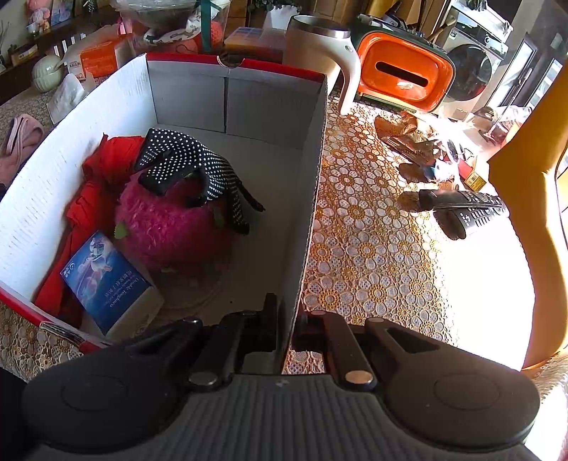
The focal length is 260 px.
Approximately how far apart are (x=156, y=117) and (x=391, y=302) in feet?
1.110

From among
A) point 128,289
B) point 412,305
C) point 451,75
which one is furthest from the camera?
point 451,75

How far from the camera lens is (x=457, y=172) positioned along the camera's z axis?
0.319 m

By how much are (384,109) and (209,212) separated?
0.387m

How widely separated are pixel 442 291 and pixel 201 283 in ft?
0.780

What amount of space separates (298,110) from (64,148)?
227 mm

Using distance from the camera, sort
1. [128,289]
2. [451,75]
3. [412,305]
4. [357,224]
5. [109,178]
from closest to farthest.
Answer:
[128,289] < [109,178] < [412,305] < [357,224] < [451,75]

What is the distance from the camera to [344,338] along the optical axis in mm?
76

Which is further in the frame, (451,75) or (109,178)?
(451,75)

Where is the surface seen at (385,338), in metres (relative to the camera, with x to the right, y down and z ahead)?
(0.031, 0.031, 0.072)

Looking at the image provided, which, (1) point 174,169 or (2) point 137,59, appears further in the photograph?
(2) point 137,59

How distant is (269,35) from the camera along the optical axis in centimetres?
41.2

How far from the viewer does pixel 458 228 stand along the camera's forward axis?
0.276 m

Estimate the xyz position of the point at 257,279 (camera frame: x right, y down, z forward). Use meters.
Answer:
(-0.020, 0.035, 0.216)

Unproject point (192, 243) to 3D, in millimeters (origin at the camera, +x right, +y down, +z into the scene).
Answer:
(-55, 4, 158)

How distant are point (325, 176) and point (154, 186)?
19.5 cm

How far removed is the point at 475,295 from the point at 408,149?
218 mm

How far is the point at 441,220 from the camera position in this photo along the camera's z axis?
0.286 meters

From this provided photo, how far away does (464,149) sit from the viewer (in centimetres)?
34.8

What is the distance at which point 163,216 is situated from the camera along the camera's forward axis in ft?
0.488

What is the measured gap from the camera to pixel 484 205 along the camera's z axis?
0.956 feet

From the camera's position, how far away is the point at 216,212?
0.165 m

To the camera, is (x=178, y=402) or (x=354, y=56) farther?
(x=354, y=56)
